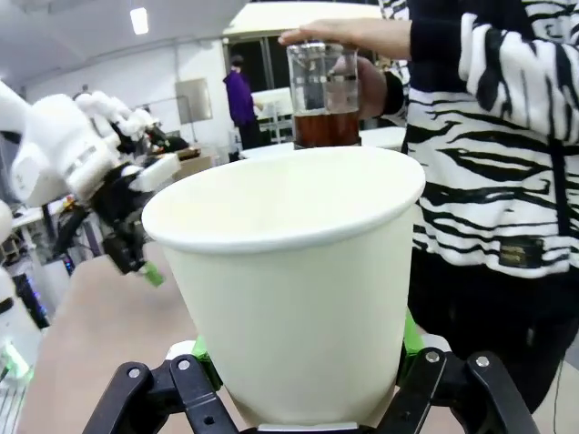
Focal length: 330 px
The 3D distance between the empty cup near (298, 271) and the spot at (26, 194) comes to 0.53 m.
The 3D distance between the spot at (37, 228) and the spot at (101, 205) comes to 2.03 m.
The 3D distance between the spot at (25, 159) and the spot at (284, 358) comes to 0.52 m.
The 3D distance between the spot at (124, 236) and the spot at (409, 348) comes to 0.43 m.
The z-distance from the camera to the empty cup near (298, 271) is 0.06 m.
